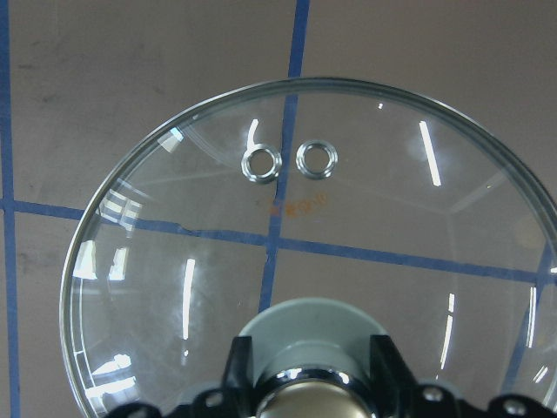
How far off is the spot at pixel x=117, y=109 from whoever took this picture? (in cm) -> 33.0 cm
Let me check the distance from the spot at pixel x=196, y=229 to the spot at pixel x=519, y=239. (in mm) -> 263 mm
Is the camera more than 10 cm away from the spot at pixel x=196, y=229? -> yep
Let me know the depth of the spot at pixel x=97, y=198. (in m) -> 0.198 m
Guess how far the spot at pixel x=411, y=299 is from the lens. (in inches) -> 13.9 in
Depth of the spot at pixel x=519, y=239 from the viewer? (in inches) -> 13.0 in
